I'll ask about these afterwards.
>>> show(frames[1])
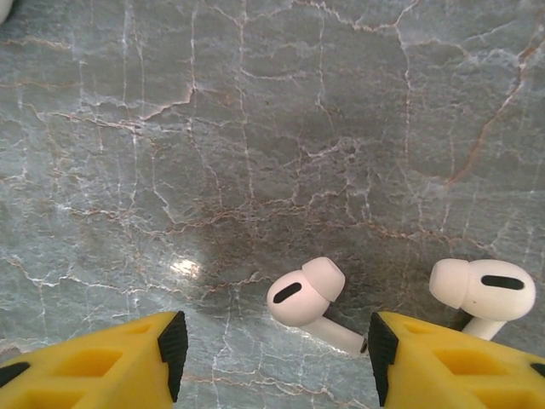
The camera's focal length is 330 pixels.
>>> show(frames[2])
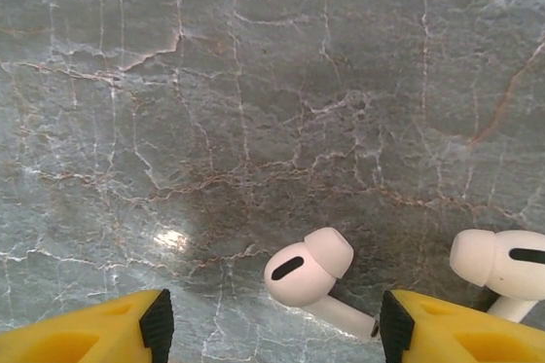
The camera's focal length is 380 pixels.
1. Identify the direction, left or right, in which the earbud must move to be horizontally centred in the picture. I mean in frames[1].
Left.
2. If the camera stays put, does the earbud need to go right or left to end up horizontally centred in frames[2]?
Left.
